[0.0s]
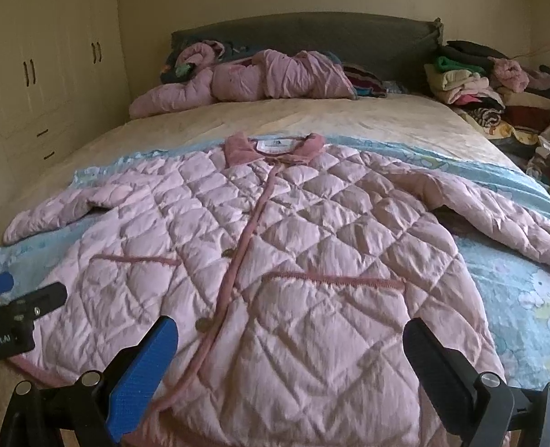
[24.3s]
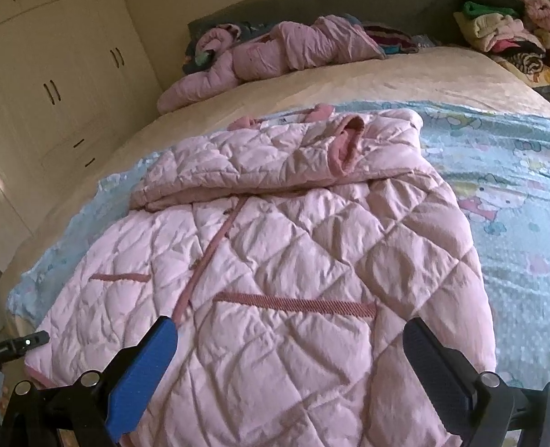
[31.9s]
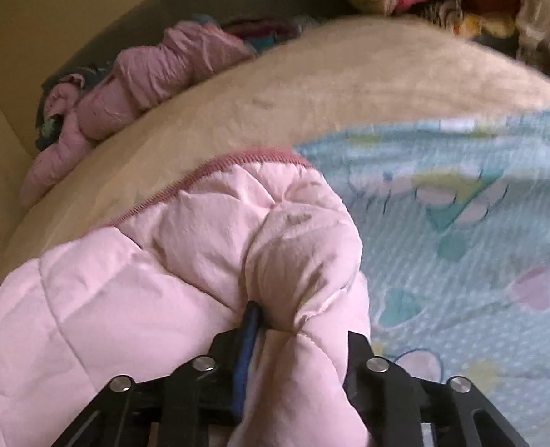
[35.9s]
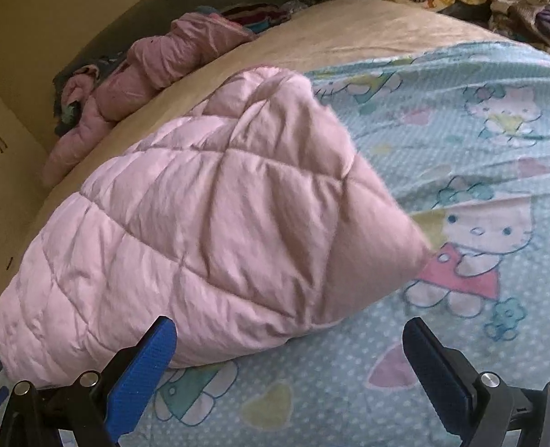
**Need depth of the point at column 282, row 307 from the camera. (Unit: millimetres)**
128 mm

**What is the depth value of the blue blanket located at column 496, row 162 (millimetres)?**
153 mm

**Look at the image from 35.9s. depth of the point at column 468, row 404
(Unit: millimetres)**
48 mm

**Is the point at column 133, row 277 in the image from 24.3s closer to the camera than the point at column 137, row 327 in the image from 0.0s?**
no

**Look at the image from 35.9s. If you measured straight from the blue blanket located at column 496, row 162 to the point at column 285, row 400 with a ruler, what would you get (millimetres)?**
216 mm

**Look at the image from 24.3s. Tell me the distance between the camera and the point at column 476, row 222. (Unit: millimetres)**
244 mm

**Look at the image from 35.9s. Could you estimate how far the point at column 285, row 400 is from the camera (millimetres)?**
136 mm

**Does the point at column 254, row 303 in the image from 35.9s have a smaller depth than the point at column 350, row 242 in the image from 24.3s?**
yes

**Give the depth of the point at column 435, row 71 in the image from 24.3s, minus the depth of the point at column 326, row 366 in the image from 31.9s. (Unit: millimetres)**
706 mm

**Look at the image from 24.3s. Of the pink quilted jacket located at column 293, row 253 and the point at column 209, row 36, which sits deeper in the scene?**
the point at column 209, row 36

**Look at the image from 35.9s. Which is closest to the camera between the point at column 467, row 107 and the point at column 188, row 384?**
the point at column 188, row 384

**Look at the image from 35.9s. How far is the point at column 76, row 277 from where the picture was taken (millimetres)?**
169 mm

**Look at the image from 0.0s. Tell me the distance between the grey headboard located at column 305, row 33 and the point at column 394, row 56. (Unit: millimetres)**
675 mm

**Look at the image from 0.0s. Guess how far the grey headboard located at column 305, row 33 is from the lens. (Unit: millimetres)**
1731 mm

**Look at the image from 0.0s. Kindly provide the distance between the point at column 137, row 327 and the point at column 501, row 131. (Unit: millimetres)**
1835 mm

